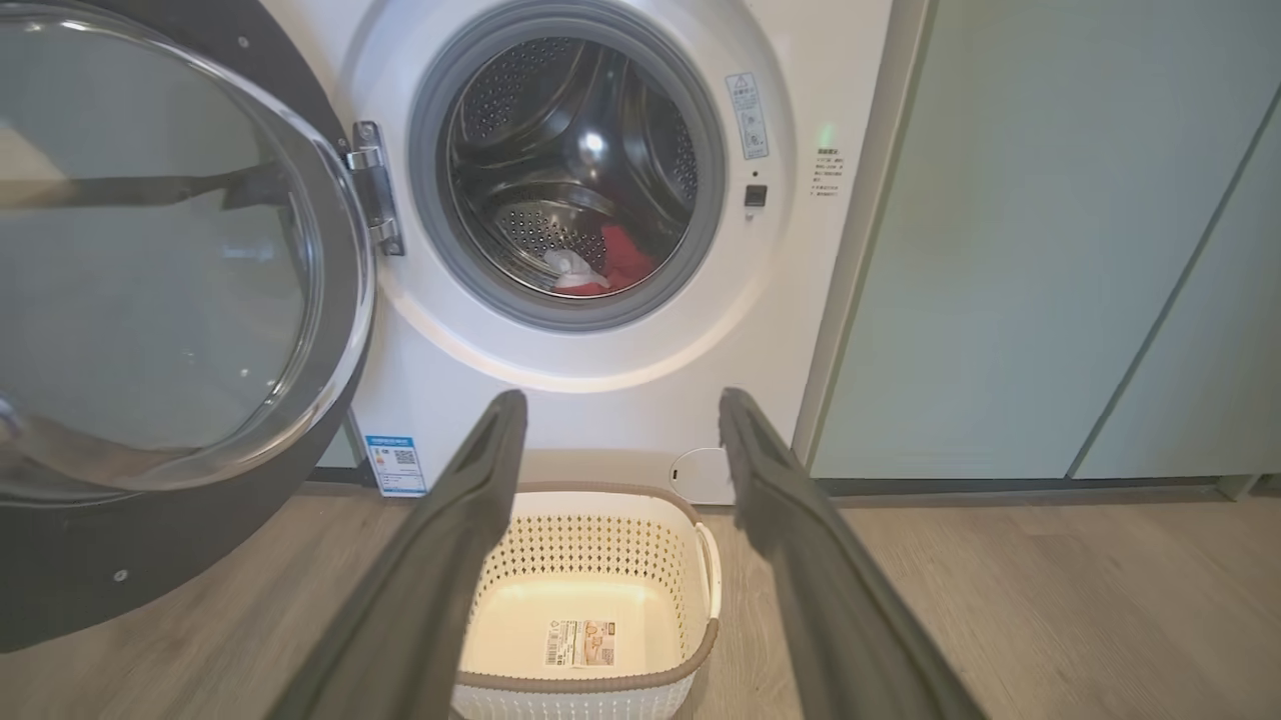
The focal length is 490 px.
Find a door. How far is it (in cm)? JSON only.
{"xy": [171, 301], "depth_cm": 33.6}
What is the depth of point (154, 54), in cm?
28.4
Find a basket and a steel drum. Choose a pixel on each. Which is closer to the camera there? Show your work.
Basket: pixel (590, 611), depth ≈ 61.3 cm
Steel drum: pixel (570, 170), depth ≈ 52.4 cm
Compare the depths: 52.4 < 61.3
Closer to the camera: steel drum
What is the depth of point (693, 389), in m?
0.634
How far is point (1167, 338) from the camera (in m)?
0.614
